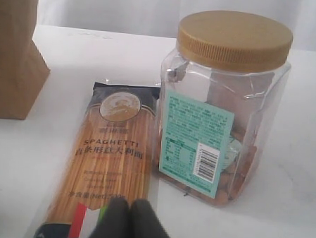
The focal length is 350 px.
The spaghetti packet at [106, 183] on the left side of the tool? Yes
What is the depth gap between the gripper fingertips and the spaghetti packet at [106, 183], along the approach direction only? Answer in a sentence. The fingertips would draw level with the spaghetti packet at [106, 183] after a forward move of 19.0 centimetres.
